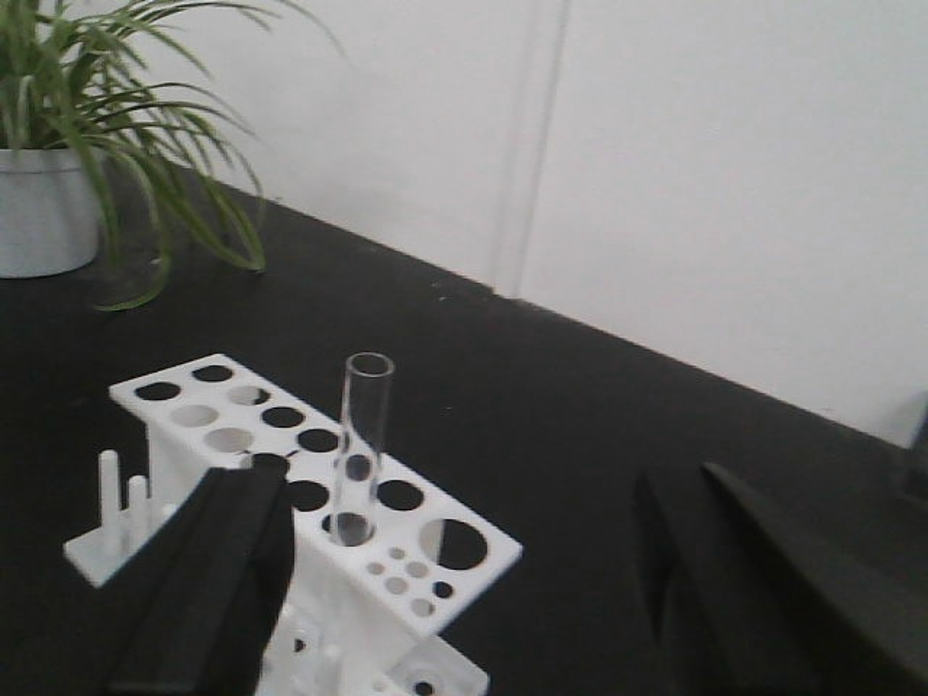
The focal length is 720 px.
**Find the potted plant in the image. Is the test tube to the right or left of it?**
Right

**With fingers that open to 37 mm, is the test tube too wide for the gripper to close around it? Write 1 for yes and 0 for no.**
0

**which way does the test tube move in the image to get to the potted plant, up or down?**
Up

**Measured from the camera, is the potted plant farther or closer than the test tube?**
Farther

